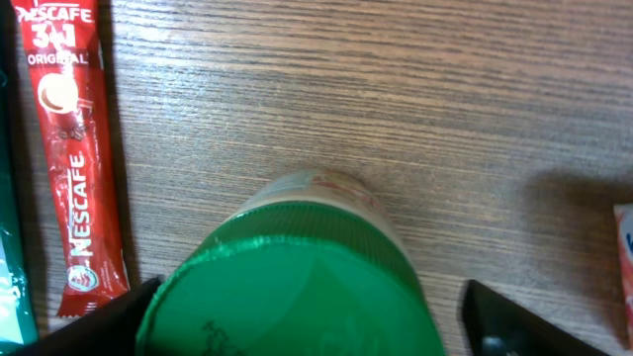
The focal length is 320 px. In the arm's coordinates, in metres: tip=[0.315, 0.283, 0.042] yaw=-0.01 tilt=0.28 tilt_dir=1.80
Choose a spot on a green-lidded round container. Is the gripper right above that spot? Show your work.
Green-lidded round container: pixel (295, 285)
Going straight down, the gripper lands at: (321, 235)
Offset right in the picture ≈ -0.001 m
Offset up in the picture ≈ 0.019 m, after correcting for the viewing angle (in raw pixels, the point is below the landing spot)
Picture right, in the arm's axes = (cos(yaw), sin(yaw)) = (cos(-0.01), sin(-0.01)) = (1.000, -0.010)
Picture up, in the arm's axes = (-sin(yaw), cos(yaw)) = (0.010, 1.000)
Move = offset right · picture right + offset up · picture up = -0.001 · (1.000, -0.010) + 0.019 · (0.010, 1.000) = (-0.001, 0.019) m
Target = tip + move = (0.315, 0.283) + (-0.001, 0.019) = (0.314, 0.302) m
Length of the move = √((-0.001)² + 0.019²) = 0.019 m
Lined up (within 0.02 m)? 0.019 < 0.02, so yes
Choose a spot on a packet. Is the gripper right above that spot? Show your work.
Packet: pixel (57, 23)
Going straight down, the gripper lands at: (321, 235)
Offset right in the picture ≈ -0.107 m
Offset up in the picture ≈ 0.090 m
Picture right, in the arm's axes = (cos(yaw), sin(yaw)) = (cos(-0.01), sin(-0.01)) = (1.000, -0.010)
Picture up, in the arm's axes = (-sin(yaw), cos(yaw)) = (0.010, 1.000)
Move = offset right · picture right + offset up · picture up = -0.107 · (1.000, -0.010) + 0.090 · (0.010, 1.000) = (-0.106, 0.091) m
Target = tip + move = (0.315, 0.283) + (-0.106, 0.091) = (0.209, 0.374) m
Length of the move = √((-0.106)² + 0.091²) = 0.140 m
Lined up (within 0.02 m)? 0.140 ≥ 0.02, so no
